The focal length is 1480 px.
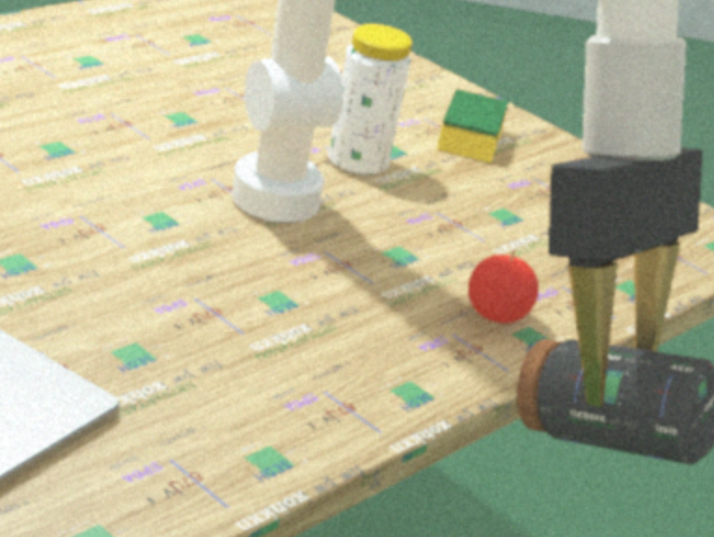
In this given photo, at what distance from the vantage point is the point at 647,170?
89.6cm

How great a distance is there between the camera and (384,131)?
1.427 m

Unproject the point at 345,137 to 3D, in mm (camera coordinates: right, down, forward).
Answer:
(-11, -126, 1431)

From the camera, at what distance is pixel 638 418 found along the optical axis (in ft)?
2.965

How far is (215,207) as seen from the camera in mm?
1343

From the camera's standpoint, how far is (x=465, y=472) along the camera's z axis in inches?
93.37

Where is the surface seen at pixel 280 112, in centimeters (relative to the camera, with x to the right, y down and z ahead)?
(-6.6, -13.4, 128.2)

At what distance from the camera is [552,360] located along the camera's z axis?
0.944 metres

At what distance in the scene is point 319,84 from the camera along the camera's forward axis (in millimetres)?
1294

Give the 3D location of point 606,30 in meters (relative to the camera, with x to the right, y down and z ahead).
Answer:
(0.149, -0.142, 0.892)

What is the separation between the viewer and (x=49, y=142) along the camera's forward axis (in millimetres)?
1396

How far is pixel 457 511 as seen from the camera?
7.485 ft
